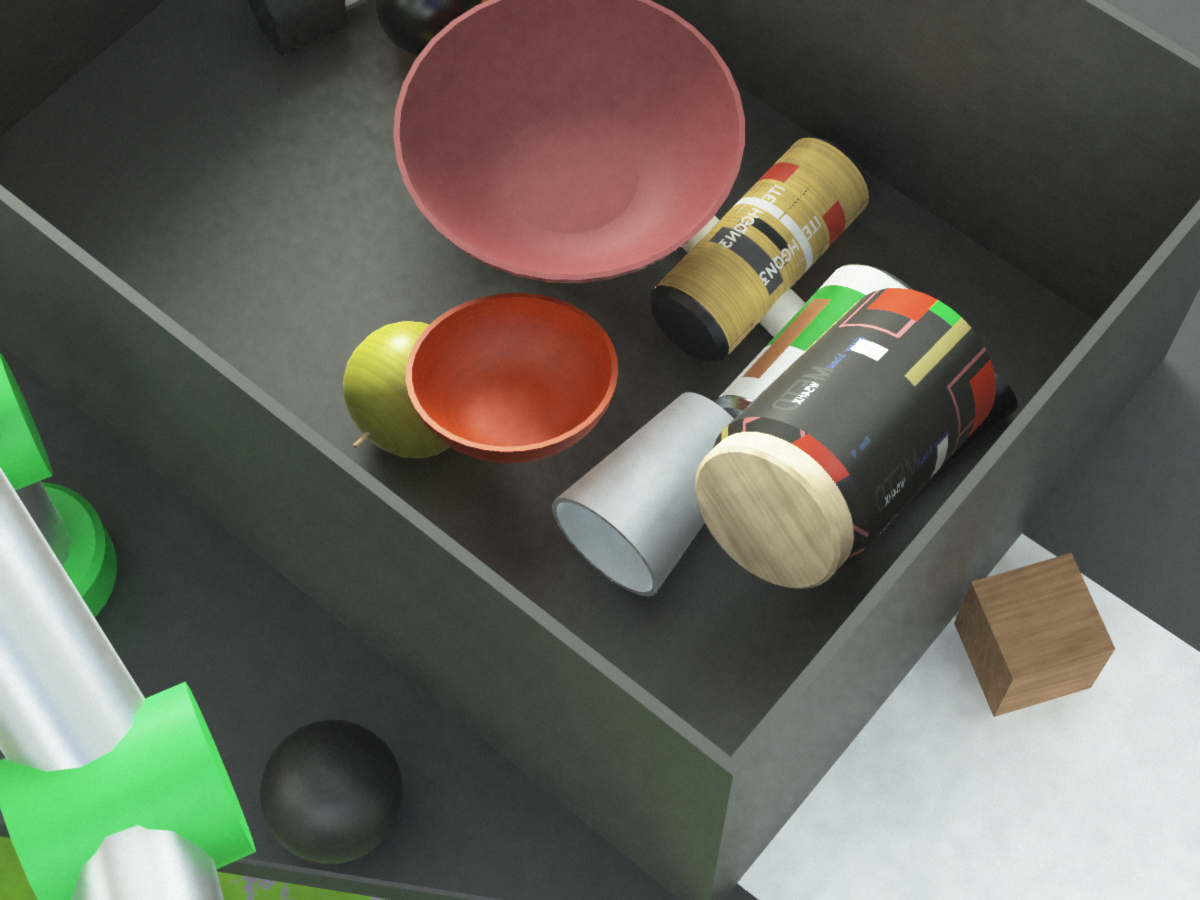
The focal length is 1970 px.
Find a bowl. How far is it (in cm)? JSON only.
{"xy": [569, 135], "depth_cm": 102.8}
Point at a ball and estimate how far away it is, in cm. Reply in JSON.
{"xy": [331, 791], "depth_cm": 89.3}
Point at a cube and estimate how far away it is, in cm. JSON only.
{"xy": [1033, 634], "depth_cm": 94.1}
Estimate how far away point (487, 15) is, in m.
1.012
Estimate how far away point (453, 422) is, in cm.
97.5
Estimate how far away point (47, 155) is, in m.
1.131
